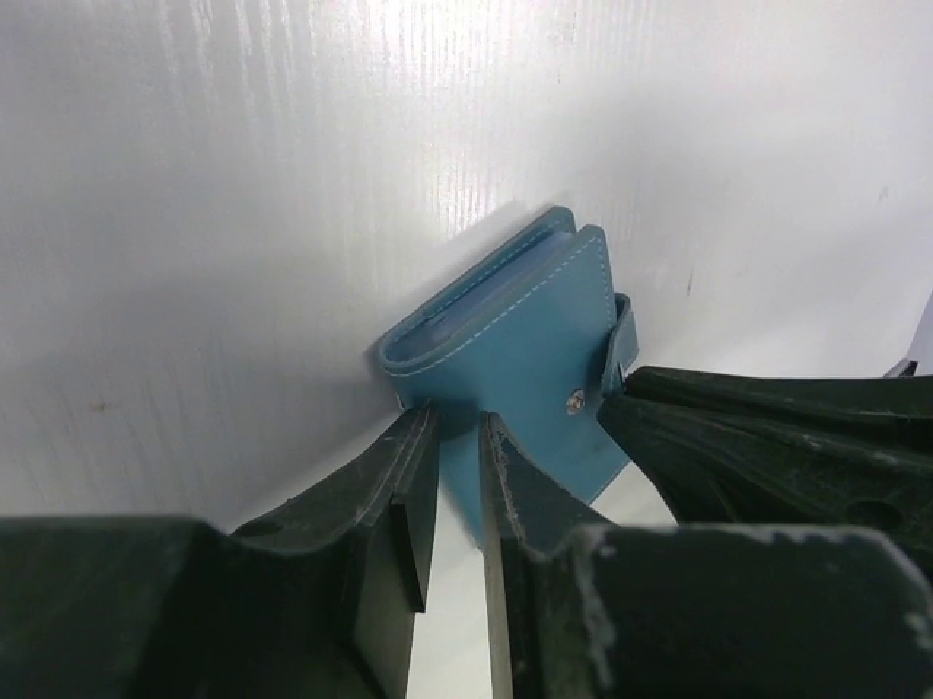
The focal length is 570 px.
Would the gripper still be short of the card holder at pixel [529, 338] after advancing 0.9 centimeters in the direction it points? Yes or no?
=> yes
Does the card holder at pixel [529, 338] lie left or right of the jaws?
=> right
